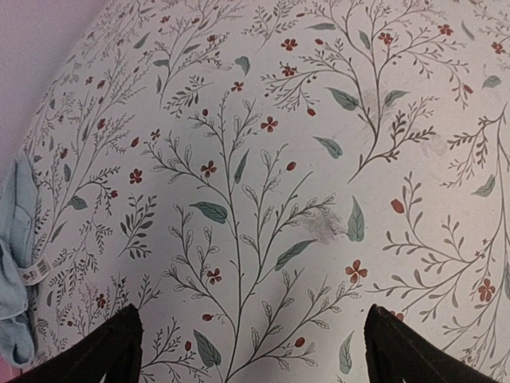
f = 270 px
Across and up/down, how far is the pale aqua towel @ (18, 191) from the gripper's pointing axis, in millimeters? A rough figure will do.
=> 361 millimeters to the left and 51 millimeters down.
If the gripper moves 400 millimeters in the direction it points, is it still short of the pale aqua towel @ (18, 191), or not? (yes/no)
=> No.
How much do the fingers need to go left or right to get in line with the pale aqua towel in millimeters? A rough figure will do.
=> 361 millimeters to the left.
